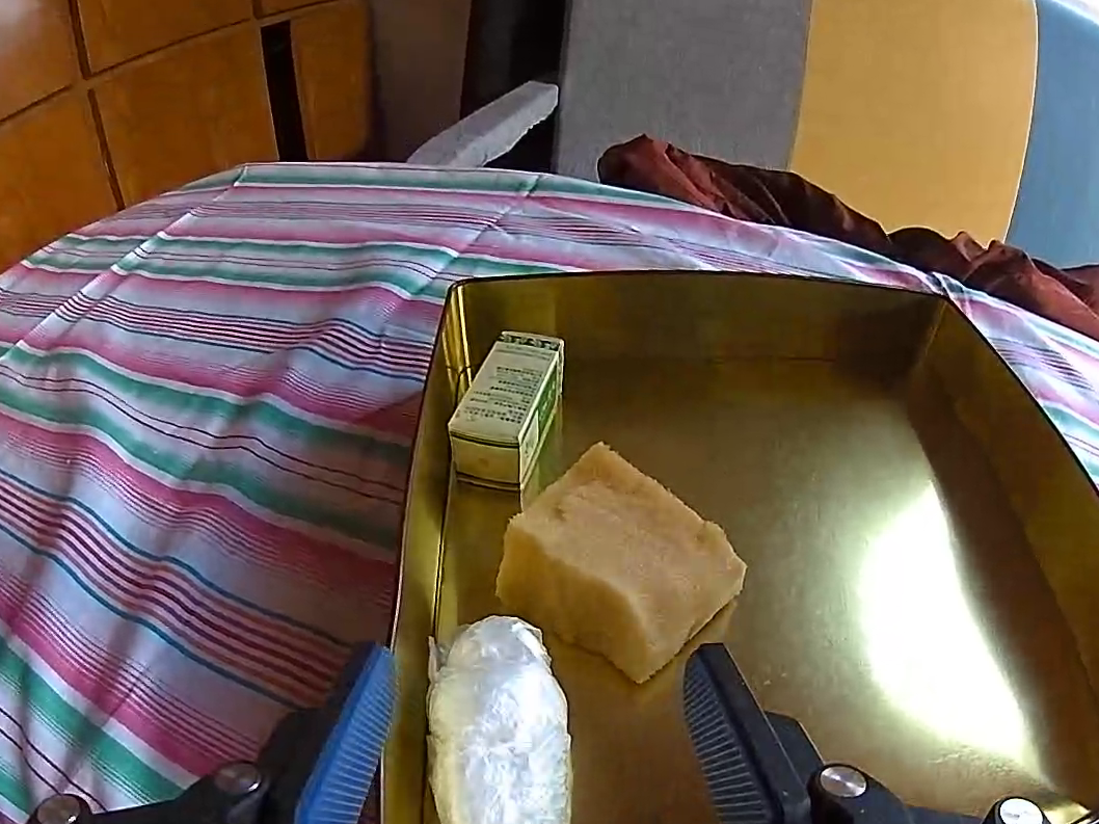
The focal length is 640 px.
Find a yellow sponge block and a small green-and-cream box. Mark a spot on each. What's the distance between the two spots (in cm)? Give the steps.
Yellow sponge block: at (606, 563), depth: about 19.8 cm
Small green-and-cream box: at (508, 408), depth: about 25.9 cm
Difference across the image: about 6.5 cm
Depth difference = 25.9 - 19.8 = 6.1 cm
Distance = sqrt(difference across the image^2 + depth difference^2) = sqrt(6.5^2 + 6.1^2) = 8.9 cm
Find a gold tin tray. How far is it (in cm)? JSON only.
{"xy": [946, 605], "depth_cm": 22.4}
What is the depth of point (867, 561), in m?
0.24
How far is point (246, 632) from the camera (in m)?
0.22
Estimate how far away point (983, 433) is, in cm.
27.2
